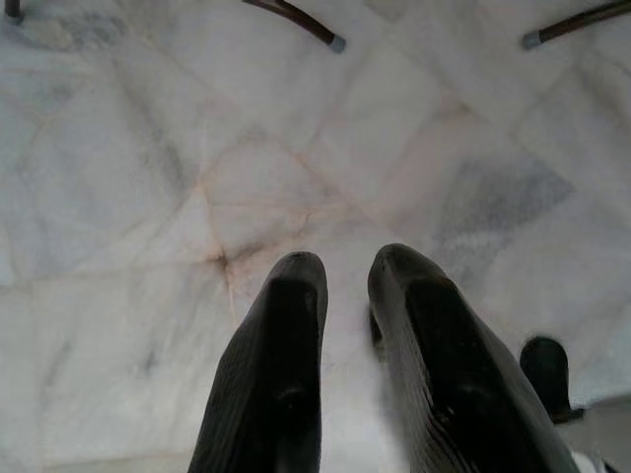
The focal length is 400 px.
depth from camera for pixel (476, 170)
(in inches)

25.4 in.

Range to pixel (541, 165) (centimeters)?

63.8 cm.

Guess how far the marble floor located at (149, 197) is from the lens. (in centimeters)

68.9 cm.

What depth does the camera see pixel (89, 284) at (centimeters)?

68.2 cm.

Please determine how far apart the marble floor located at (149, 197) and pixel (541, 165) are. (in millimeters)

656 mm.

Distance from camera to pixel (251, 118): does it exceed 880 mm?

Nope.

